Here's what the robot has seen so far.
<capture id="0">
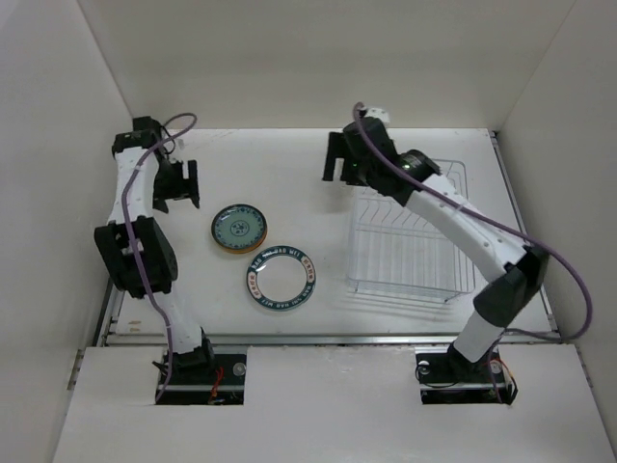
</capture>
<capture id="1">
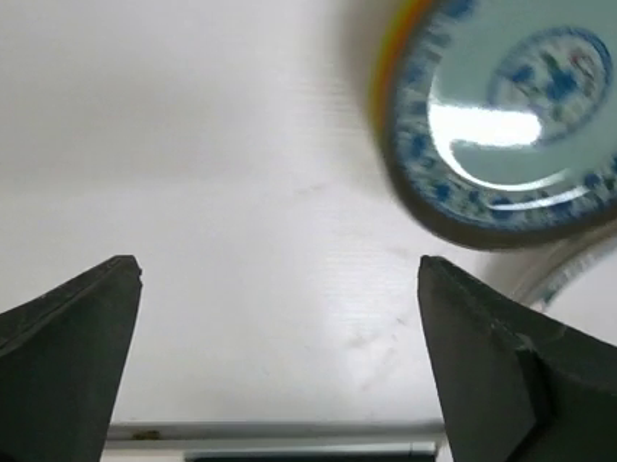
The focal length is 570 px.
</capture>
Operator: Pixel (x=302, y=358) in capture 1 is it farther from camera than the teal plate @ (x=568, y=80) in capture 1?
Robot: Yes.
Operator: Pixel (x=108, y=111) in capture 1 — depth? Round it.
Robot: About 0.25 metres.
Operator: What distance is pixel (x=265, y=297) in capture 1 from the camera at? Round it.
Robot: About 0.34 metres.
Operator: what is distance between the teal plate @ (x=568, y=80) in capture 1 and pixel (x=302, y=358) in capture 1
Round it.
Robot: About 0.24 metres.
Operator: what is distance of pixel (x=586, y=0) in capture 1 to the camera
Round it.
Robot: About 0.21 metres.
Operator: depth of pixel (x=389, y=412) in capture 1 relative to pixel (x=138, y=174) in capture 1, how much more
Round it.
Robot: About 0.15 metres.
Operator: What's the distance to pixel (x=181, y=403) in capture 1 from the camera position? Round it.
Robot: About 0.40 metres.
